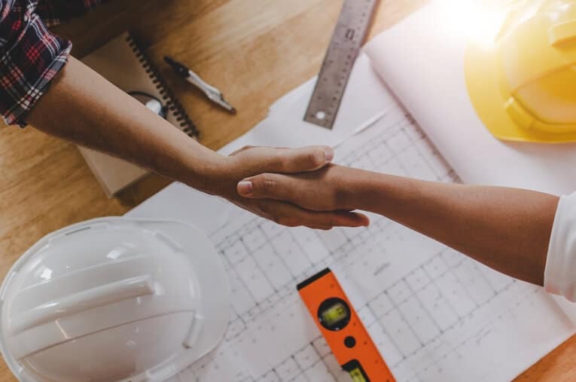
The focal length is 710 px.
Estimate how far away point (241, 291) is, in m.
0.93
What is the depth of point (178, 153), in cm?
85.1
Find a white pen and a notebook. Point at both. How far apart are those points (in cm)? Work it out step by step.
White pen: pixel (200, 84), depth ≈ 94.8 cm
Notebook: pixel (129, 79), depth ≈ 94.3 cm
Offset across the image ≈ 9.3 cm
Depth offset = 94.8 - 94.3 = 0.5 cm
Distance = √(offset across the image² + depth offset²) = √(9.3² + 0.5²) = 9.3 cm
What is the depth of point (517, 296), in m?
0.90
